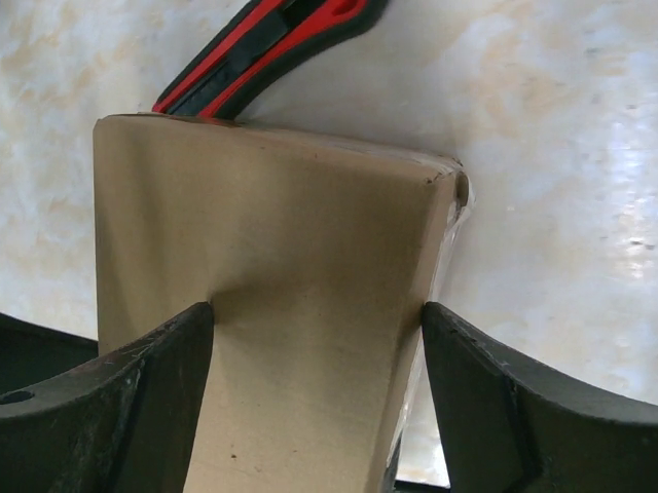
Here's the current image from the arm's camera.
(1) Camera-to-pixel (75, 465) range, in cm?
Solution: 6.9 centimetres
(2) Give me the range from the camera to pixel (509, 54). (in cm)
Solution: 18.5 centimetres
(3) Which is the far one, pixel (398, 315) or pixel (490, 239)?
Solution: pixel (490, 239)
